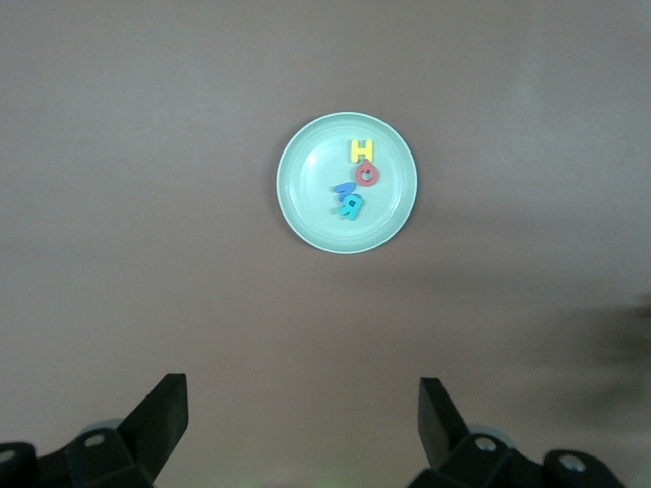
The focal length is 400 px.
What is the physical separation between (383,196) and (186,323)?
0.366m

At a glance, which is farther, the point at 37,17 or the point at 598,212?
the point at 598,212

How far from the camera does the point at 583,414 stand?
0.674 m

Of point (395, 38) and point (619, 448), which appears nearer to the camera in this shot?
point (395, 38)

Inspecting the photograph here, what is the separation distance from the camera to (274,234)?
0.597 metres

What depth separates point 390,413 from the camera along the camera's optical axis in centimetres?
66.3

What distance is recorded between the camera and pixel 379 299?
622 millimetres

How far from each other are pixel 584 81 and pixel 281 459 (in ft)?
2.495

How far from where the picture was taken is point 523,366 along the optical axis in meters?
0.653

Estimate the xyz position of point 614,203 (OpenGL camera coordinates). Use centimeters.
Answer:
(43.9, 6.8, -59.9)

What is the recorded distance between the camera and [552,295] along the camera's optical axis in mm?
628

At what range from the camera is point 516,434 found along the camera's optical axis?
0.678m

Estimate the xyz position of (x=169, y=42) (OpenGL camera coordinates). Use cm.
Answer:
(-21.9, 28.4, -53.8)

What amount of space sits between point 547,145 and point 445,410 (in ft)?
1.888

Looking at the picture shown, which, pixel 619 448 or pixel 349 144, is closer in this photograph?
pixel 349 144

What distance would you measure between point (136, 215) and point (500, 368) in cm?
62.9

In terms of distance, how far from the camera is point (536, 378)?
65.8 centimetres

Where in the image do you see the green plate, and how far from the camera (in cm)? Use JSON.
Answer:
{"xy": [305, 218], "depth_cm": 58.3}
